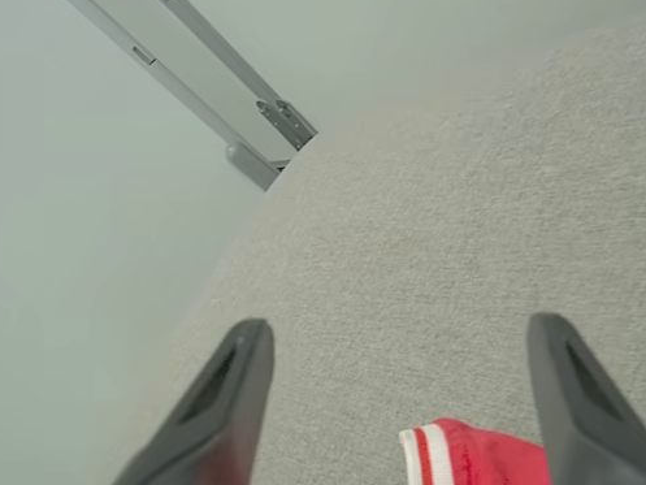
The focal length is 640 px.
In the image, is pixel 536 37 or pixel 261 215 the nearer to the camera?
pixel 261 215

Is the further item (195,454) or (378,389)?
(378,389)

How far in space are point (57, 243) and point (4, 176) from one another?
0.126m

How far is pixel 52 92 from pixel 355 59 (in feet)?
1.564

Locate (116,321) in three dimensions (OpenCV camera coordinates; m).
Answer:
(-0.345, 0.135, 1.095)

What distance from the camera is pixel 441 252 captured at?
1.106ft

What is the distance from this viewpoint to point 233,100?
4.041ft

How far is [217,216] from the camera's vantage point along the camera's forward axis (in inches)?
46.64

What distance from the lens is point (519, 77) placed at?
413 millimetres

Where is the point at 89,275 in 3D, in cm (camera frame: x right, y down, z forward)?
(-37.9, 5.5, 107.1)

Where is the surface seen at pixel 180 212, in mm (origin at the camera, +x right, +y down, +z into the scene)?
(-248, -50, 1149)

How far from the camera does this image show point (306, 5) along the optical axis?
3.164ft

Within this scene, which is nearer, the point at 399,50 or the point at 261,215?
the point at 261,215

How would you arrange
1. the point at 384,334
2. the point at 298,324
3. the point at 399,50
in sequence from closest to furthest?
the point at 384,334 → the point at 298,324 → the point at 399,50

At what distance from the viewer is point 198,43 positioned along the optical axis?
1.194 m

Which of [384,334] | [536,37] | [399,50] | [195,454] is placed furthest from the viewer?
[399,50]

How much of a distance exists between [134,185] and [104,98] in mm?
147

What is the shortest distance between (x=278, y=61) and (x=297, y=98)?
0.080 m

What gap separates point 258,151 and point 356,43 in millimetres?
356

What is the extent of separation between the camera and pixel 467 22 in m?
0.822

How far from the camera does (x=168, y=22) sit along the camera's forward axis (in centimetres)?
116.6

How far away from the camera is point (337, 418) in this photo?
31.8 centimetres

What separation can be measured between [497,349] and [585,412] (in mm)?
191
